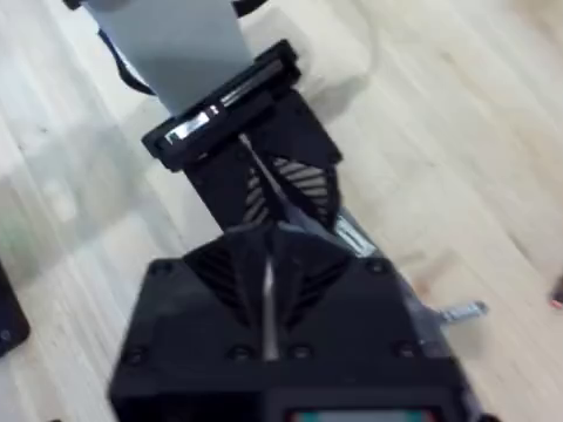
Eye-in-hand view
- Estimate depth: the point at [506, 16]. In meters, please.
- ~0.390 m.
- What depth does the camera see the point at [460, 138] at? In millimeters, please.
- ~371 mm.
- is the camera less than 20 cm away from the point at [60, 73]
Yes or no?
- No.
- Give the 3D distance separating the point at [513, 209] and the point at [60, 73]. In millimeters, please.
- ~430 mm.
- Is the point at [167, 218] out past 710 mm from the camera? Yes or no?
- No.
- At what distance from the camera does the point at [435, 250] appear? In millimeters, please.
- ~354 mm.
